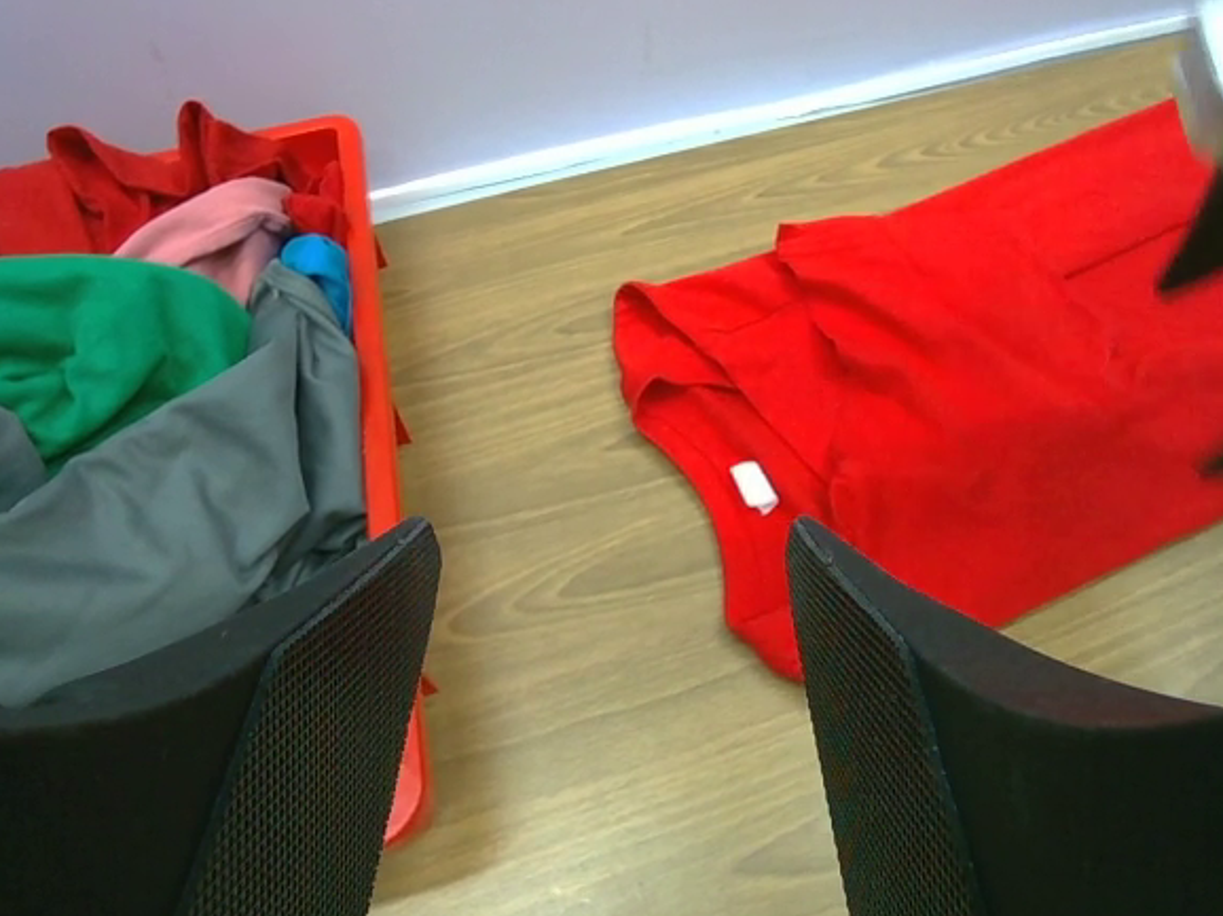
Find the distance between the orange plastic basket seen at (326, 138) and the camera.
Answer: 20.4 inches
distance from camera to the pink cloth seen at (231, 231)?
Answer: 16.1 inches
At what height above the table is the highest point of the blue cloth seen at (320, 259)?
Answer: 4.1 inches
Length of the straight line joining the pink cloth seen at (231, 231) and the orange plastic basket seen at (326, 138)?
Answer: 5.4 inches
